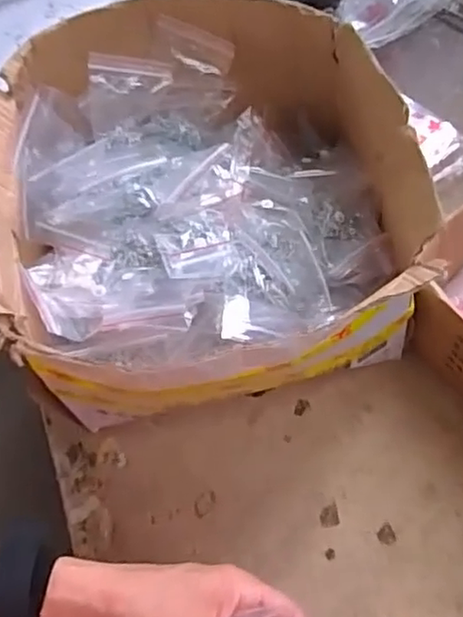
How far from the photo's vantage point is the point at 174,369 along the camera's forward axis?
0.395 m

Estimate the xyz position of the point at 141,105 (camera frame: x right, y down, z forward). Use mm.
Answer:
(-77, -190, 609)

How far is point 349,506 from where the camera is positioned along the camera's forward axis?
55.5cm

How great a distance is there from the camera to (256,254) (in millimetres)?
528

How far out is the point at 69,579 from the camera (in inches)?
14.67

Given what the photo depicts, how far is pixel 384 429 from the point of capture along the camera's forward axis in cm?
57.7

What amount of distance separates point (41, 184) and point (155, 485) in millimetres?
288

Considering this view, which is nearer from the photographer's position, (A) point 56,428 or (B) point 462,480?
(B) point 462,480

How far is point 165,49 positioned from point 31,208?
18.6 cm

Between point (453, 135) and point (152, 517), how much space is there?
53.6 cm

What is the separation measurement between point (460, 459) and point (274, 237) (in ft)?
0.884

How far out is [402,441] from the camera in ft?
1.862

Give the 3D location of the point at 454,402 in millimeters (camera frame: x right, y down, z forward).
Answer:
(219, 93, 562)

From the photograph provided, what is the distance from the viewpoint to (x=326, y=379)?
2.010 feet

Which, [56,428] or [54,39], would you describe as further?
[56,428]

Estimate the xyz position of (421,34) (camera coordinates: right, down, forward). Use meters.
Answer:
(0.267, -0.379, 0.819)

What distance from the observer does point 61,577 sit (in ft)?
1.226

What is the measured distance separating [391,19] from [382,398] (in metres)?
0.447

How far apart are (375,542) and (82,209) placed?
1.274 feet

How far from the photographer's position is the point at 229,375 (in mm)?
424
